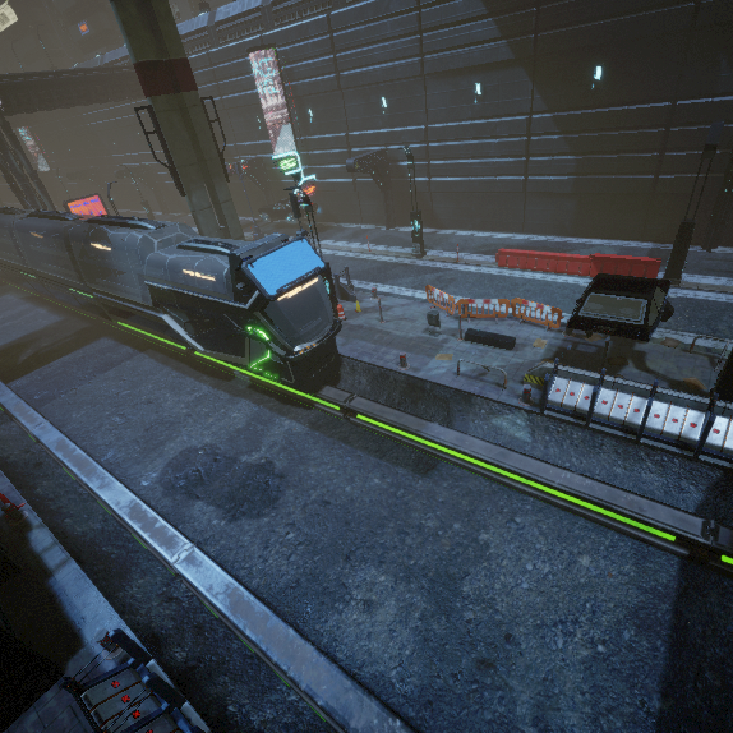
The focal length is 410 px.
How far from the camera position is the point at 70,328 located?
25274mm

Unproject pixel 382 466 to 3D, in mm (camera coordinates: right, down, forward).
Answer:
(503, 3067, 12344)

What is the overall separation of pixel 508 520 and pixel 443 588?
2445 mm

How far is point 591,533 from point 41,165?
7754 centimetres

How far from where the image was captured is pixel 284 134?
3093 cm

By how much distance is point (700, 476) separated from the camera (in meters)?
9.55

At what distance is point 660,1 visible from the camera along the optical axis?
52.5ft

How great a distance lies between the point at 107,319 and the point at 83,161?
42092mm

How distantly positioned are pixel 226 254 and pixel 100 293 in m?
10.4

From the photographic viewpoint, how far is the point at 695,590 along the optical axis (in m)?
8.21

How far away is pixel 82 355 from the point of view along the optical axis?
72.0 feet

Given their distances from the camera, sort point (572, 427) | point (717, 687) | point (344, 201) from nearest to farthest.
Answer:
point (717, 687) < point (572, 427) < point (344, 201)

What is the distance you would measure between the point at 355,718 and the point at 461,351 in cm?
1097

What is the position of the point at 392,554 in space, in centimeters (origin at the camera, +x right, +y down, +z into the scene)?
(66, 466, 995)

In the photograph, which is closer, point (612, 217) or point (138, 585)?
point (138, 585)

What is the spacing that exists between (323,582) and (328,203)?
28369 millimetres

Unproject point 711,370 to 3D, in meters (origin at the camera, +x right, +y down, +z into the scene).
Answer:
(10.34, 0.15, 11.98)

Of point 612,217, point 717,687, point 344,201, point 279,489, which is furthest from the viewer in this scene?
point 344,201

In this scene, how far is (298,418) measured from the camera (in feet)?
48.8

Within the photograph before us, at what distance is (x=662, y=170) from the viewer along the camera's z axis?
60.8 feet

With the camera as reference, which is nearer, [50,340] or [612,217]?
[612,217]

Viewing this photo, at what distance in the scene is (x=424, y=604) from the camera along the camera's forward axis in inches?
349

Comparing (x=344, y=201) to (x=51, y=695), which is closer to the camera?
(x=51, y=695)
